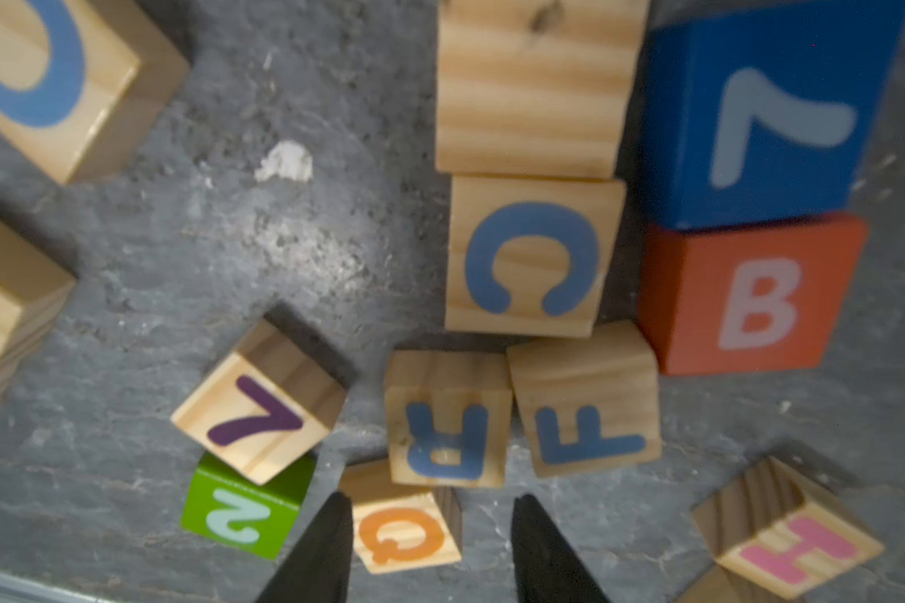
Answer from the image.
Centering the claw on the pale wooden letter block seen at (447,390) means moving it 0.2 cm to the right and 3.1 cm up.
The pale wooden letter block seen at (447,390) is at a depth of 8.5 cm.
